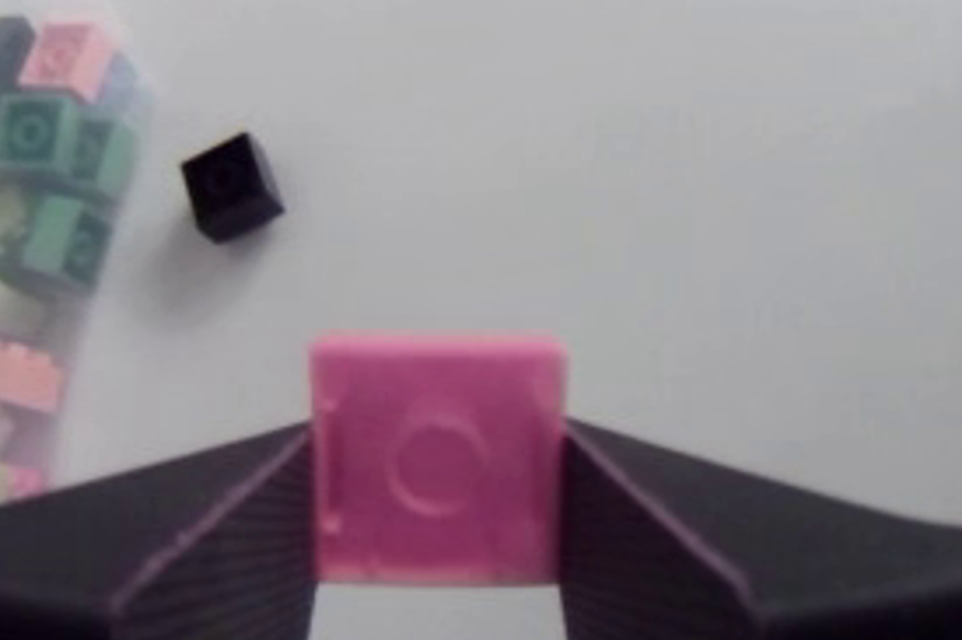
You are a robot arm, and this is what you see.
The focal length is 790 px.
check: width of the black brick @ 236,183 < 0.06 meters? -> Yes
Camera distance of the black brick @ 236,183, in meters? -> About 0.300 meters
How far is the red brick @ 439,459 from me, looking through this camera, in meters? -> About 0.098 meters
